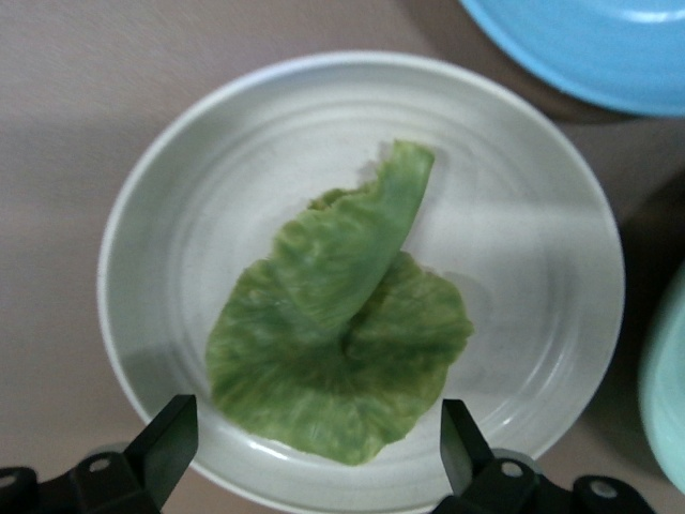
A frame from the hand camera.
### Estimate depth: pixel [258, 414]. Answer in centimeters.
18.6cm

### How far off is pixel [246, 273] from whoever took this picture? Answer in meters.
0.167m

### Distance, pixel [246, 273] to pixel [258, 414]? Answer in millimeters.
67mm

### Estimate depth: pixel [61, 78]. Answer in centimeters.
15.2cm

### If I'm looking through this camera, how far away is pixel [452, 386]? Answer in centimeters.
18.8cm

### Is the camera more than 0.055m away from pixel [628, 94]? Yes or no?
Yes

